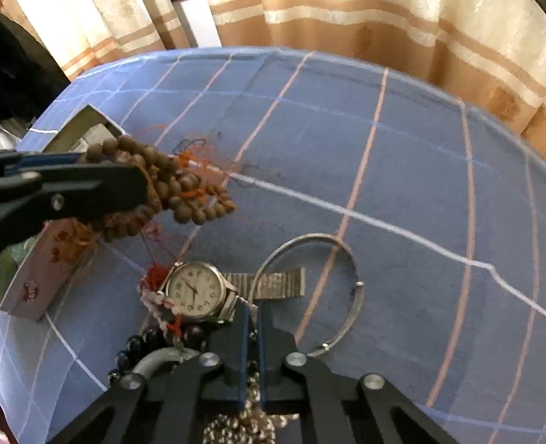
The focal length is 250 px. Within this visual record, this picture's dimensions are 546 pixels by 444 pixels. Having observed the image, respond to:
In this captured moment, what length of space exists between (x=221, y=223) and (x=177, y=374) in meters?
0.109

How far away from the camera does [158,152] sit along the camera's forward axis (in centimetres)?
9.9

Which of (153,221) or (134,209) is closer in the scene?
(134,209)

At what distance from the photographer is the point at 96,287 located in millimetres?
151

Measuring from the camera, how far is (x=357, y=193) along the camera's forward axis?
0.159 meters

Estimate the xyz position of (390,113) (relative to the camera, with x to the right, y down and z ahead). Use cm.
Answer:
(10.5, -9.8, 19.0)

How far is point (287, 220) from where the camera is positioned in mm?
157

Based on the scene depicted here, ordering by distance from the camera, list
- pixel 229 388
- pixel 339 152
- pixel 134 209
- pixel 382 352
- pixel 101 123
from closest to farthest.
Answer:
pixel 229 388 → pixel 134 209 → pixel 382 352 → pixel 339 152 → pixel 101 123

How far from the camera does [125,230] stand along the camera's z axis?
0.099m

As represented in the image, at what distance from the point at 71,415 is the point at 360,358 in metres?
0.219

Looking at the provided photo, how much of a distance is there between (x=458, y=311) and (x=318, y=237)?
0.101 metres

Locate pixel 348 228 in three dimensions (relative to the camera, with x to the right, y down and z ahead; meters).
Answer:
(0.046, 0.004, 0.149)

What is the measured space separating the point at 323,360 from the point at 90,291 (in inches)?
6.83

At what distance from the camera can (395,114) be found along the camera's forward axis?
0.622 ft

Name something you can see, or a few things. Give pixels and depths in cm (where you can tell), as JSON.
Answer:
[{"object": "thin silver bangle", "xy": [355, 277]}, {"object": "silver ball chain", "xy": [245, 434]}, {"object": "wristwatch", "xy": [196, 291], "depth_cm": 12.9}]

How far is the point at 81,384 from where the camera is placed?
0.115 metres

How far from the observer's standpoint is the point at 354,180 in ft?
0.538

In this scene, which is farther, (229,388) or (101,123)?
(101,123)
